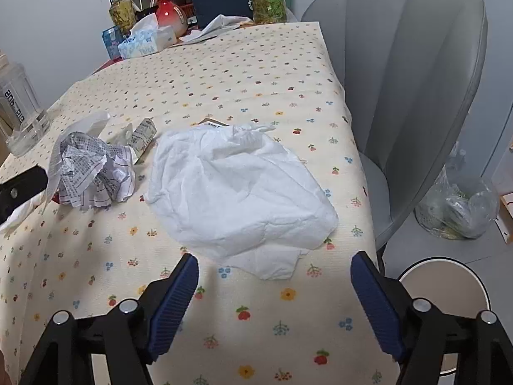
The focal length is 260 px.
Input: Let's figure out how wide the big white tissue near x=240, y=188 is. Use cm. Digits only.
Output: 8.6
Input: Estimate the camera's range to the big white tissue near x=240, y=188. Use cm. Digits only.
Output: 13.6
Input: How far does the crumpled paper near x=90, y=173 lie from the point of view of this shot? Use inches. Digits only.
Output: 6.2
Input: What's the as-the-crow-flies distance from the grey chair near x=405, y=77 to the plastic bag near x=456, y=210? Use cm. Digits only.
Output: 60.2
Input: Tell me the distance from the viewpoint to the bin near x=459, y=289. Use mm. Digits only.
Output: 418
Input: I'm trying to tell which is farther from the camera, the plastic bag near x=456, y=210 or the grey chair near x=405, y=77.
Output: plastic bag
